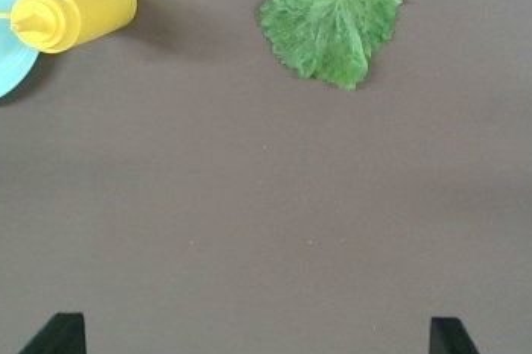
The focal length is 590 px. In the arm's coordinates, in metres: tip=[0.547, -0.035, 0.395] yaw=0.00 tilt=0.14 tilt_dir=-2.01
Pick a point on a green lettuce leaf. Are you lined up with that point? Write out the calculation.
Green lettuce leaf: pixel (332, 11)
Spot straight below the gripper: (311, 78)
Offset right in the image: about 0.020 m
Offset up in the image: about 0.063 m
Image right, in the arm's axes = (cos(yaw), sin(yaw)) = (cos(0.00), sin(0.00)) = (1.000, 0.000)
Image up, in the arm's axes = (-sin(yaw), cos(yaw)) = (0.000, 1.000)
Move = offset right * image right + offset up * image up = 0.020 * (1.000, 0.000) + 0.063 * (0.000, 1.000) = (0.020, 0.063) m
Target = tip + move = (0.547, -0.035) + (0.020, 0.063) = (0.567, 0.028) m
Distance to move = sqrt(0.020^2 + 0.063^2) = 0.066 m
Lined up (within 0.02 m)? 0.066 >= 0.02, so no
